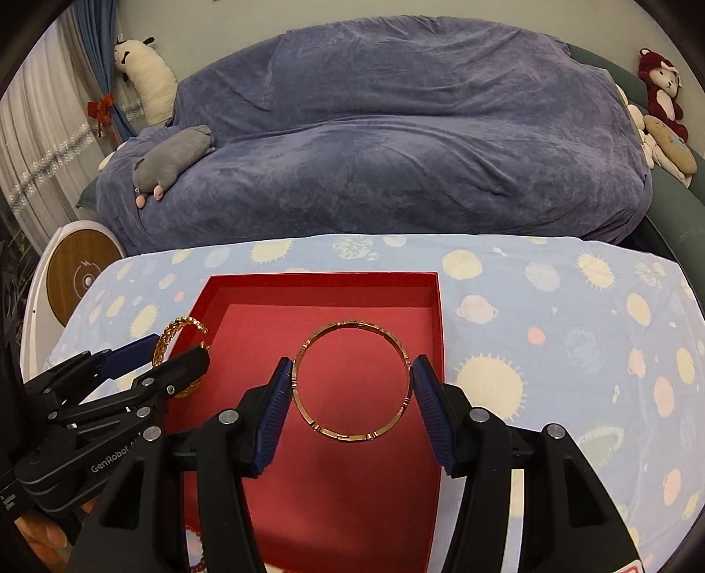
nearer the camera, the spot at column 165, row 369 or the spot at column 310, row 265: spot at column 165, row 369
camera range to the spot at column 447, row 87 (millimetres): 755
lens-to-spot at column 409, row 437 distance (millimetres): 187
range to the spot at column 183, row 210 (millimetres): 801
